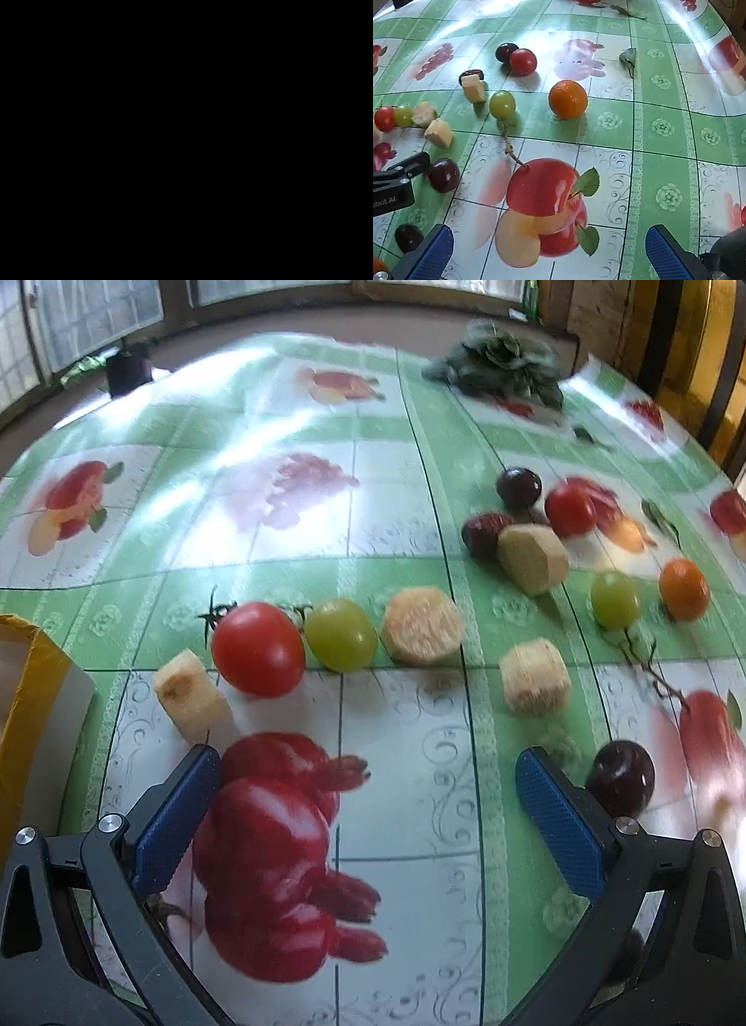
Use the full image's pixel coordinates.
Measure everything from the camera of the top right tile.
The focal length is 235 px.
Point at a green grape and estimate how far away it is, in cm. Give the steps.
Location: (502, 104)
Opposite edges: (502, 90), (502, 120)
Apparent size = 120 - 90 = 30 px
Real size: about 2.9 cm
Distance = focal length * real size / apparent size = 235 * 2.9 / 30 = 22.7 cm
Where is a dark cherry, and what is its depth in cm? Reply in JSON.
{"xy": [410, 238], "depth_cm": 15.5}
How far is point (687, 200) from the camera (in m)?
0.161
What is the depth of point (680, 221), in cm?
15.4
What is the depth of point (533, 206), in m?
0.178
